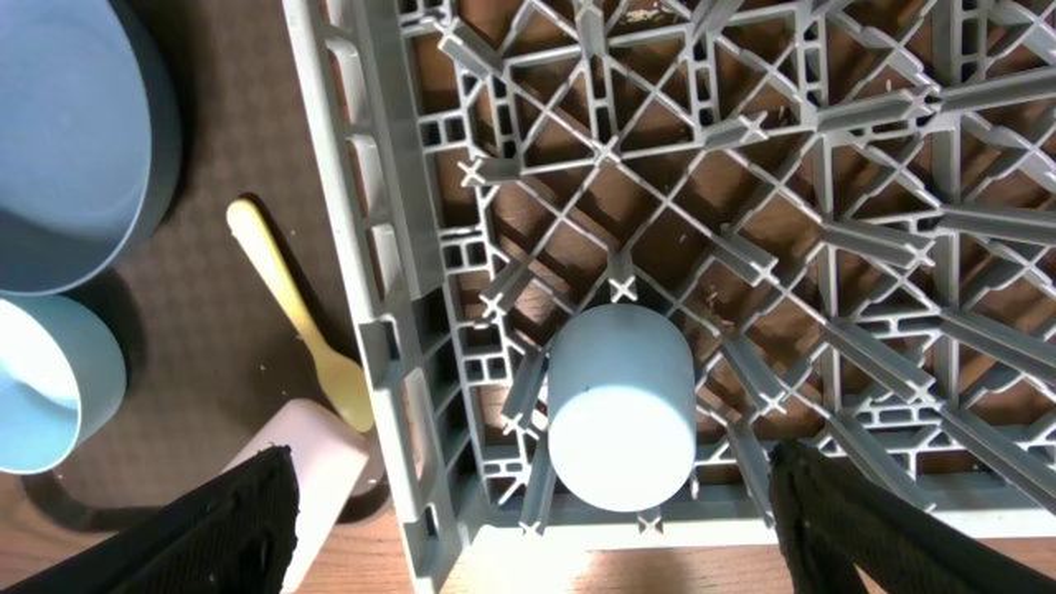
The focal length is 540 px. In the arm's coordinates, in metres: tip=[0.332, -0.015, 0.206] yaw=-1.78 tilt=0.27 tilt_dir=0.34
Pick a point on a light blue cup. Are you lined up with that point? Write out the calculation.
Light blue cup: pixel (63, 406)
Spot straight below the gripper: (580, 283)
Offset right in the image ≈ -0.369 m
Offset up in the image ≈ -0.105 m
Image right, in the arm's axes = (cos(yaw), sin(yaw)) = (cos(-1.78), sin(-1.78)) = (-0.208, -0.978)
Image up, in the arm's axes = (-sin(yaw), cos(yaw)) = (0.978, -0.208)
Move = offset right × image right + offset up × image up = -0.369 × (-0.208, -0.978) + (-0.105) × (0.978, -0.208) = (-0.026, 0.383) m
New position = tip + move = (0.332, -0.015) + (-0.026, 0.383) = (0.306, 0.368) m
Distance to move = √((-0.026)² + 0.383²) = 0.384 m
Lined up (within 0.02 m)? 0.384 ≥ 0.02, so no
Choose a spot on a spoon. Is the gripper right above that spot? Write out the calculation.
Spoon: pixel (342, 381)
Spot straight below the gripper: (580, 283)
Offset right in the image ≈ -0.145 m
Offset up in the image ≈ -0.068 m
Image right, in the arm's axes = (cos(yaw), sin(yaw)) = (cos(-1.78), sin(-1.78)) = (-0.208, -0.978)
Image up, in the arm's axes = (-sin(yaw), cos(yaw)) = (0.978, -0.208)
Move = offset right × image right + offset up × image up = -0.145 × (-0.208, -0.978) + (-0.068) × (0.978, -0.208) = (-0.036, 0.156) m
New position = tip + move = (0.332, -0.015) + (-0.036, 0.156) = (0.296, 0.141) m
Distance to move = √((-0.036)² + 0.156²) = 0.160 m
Lined up (within 0.02 m)? 0.160 ≥ 0.02, so no
